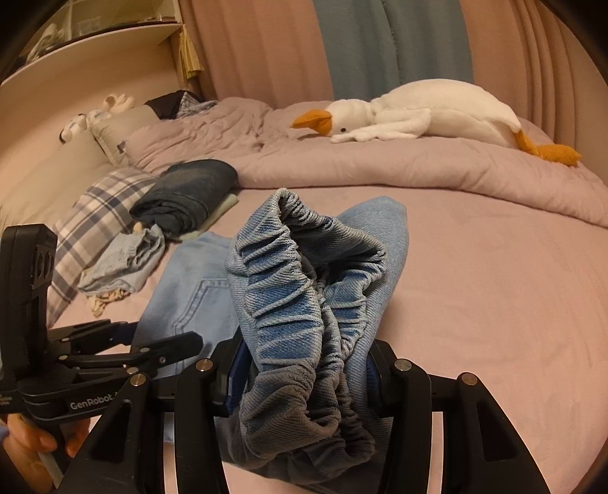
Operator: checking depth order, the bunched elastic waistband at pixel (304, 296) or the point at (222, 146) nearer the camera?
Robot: I'd say the bunched elastic waistband at pixel (304, 296).
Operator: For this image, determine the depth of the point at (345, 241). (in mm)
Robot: Somewhere near 100 mm.
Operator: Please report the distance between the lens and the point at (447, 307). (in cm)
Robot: Close to 21.5 cm.
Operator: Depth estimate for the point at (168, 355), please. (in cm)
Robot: The camera is 12.9 cm from the point at (168, 355).
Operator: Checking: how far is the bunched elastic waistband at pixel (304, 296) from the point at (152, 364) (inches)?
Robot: 4.3 in
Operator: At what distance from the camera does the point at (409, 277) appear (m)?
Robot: Maybe 0.260 m.
